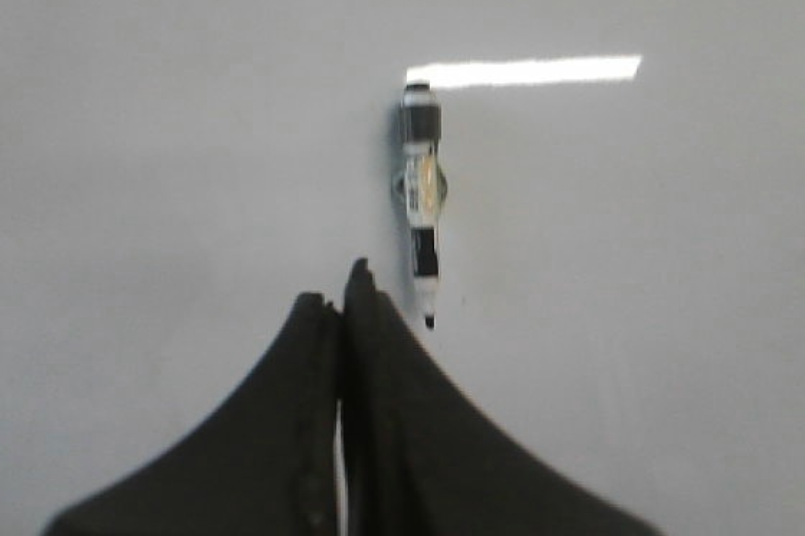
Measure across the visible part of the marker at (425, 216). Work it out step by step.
Actual size: about 13.1 cm
Opposite edges: (418, 84), (431, 328)
Apparent size = sqrt((431 - 418)^2 + (328 - 84)^2) = 244 px
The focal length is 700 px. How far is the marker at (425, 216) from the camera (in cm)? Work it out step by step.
Distance from the camera = focal length * actual size / apparent size = 700 * 13.1 / 244 = 37.6 cm
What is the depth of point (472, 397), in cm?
40.7
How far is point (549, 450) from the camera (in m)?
0.408
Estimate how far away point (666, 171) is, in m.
0.394
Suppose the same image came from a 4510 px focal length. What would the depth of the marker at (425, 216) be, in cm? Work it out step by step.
Distance from the camera = focal length * actual size / apparent size = 4510 * 13.1 / 244 = 242.1 cm
